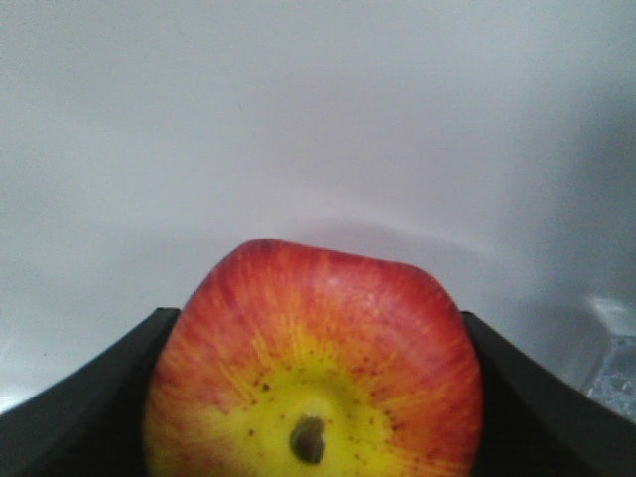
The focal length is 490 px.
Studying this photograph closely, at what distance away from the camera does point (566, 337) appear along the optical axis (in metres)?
0.151

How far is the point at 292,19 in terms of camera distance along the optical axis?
122mm

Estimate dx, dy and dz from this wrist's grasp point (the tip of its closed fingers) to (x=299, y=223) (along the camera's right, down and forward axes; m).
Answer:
(-0.005, -0.031, 0.020)

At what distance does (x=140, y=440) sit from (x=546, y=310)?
11.9 cm

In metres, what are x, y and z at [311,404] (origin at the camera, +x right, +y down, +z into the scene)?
(-0.001, 0.032, 0.087)

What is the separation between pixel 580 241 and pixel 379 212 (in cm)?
5.9

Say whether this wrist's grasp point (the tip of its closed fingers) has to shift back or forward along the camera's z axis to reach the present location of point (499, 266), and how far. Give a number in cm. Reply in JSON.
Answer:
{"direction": "forward", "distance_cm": 2.4}

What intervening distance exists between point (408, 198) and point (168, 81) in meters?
0.072

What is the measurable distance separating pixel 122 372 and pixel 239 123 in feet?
0.233

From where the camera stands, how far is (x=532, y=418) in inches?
3.05

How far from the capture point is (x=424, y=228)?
5.55 inches

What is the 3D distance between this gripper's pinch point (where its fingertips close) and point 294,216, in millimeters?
39

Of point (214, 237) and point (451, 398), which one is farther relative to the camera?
point (214, 237)

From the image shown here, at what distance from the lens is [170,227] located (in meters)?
0.142

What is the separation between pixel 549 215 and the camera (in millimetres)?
140

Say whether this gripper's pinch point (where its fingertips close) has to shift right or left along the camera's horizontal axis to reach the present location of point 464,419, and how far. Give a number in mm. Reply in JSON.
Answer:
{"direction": "right", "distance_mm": 27}

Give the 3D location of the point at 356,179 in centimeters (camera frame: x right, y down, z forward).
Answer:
(1.1, -1.3, 13.6)

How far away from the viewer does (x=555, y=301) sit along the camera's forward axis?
149mm

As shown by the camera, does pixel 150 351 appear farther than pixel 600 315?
No

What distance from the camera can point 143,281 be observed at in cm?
14.9

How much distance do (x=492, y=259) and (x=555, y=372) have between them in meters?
0.054

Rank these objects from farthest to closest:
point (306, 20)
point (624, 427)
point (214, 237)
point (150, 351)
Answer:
point (214, 237)
point (306, 20)
point (150, 351)
point (624, 427)

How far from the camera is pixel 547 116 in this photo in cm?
13.0

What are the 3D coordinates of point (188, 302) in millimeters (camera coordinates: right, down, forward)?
(-25, 15, 97)

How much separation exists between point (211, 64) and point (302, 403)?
8.6cm

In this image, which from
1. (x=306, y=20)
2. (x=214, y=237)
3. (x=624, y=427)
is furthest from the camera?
(x=214, y=237)
